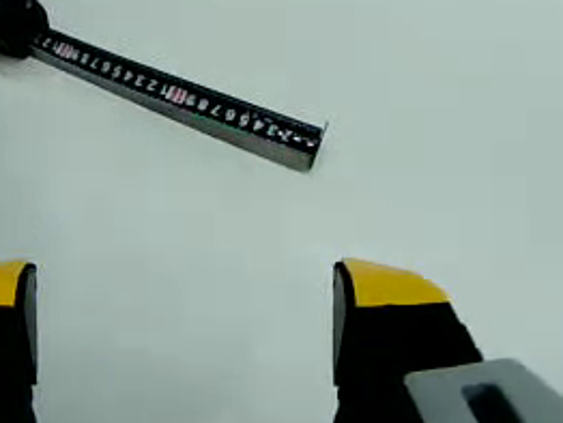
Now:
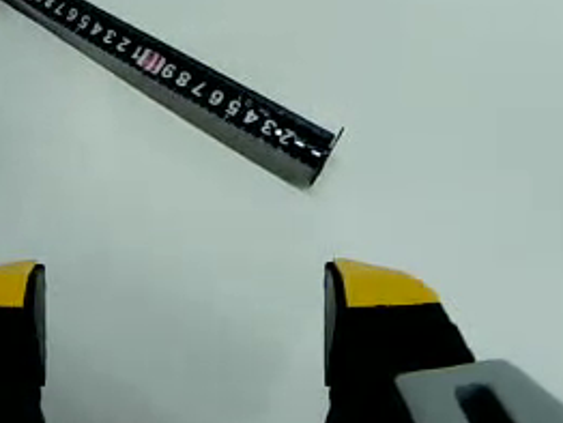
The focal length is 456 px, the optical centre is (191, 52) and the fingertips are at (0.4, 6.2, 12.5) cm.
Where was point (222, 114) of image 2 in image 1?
[236, 126]
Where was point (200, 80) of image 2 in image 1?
[216, 104]
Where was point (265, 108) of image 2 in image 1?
[268, 117]
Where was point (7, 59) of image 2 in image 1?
[50, 109]
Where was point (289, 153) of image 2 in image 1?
[290, 146]
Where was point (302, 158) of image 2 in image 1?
[300, 148]
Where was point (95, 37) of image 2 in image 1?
[128, 82]
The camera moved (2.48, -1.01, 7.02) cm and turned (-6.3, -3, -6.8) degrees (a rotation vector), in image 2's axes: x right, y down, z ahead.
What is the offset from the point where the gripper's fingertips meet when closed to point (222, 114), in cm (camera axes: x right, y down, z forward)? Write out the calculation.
In image 1: (236, 126)
Lens distortion: small
With the camera's turn undone = (236, 126) rotated by (6.3, 3, 6.8) degrees = (253, 82)
Shift in y = 82 - 114 = -32 px
Pixels from centre = 82 - 52 = 30 px
Depth = (focal length * move down - pixels from centre * move ahead) / shift = (456 * (-1.01) - 30 * 7.02) / (-32) = (-460.56 - 210.6) / (-32) = -671.16 / (-32) = 21.0 cm
Right of the camera = (x - centre x) * depth / focal length = (222 - 191) * 21.0 / 456 = 1.4 cm
Down from the camera = (y - centre y) * depth / focal length = (114 - 52) * 21.0 / 456 = 2.9 cm
From the fingertips = (right, down, depth) - fingertips = (1.4, 2.9, 21.0) - (0.4, 6.2, 12.5) = (1.0, -3.3, 8.5) cm
Between the fingers? no
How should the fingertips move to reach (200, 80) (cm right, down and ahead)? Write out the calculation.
In image 1: (216, 104)
Lens distortion: small
With the camera's turn undone = (216, 104) rotated by (6.3, 3, 6.8) degrees = (236, 58)
Shift in x = 236 - 200 = 36 px
Pixels from centre = 236 - 191 = 45 px
Depth = (focal length * move right - pixels from centre * move ahead) / shift = (456 * 2.48 - 45 * 7.02) / 36 = (1130.88 - 315.9) / 36 = 814.98 / 36 = 22.6 cm
Right of the camera = (x - centre x) * depth / focal length = (200 - 191) * 22.6 / 456 = 0.4 cm
Down from the camera = (y - centre y) * depth / focal length = (80 - 52) * 22.6 / 456 = 1.4 cm
From the fingertips = (right, down, depth) - fingertips = (0.4, 1.4, 22.6) - (0.4, 6.2, 12.5) = (0.0, -4.8, 10.1) cm
Between the fingers? no
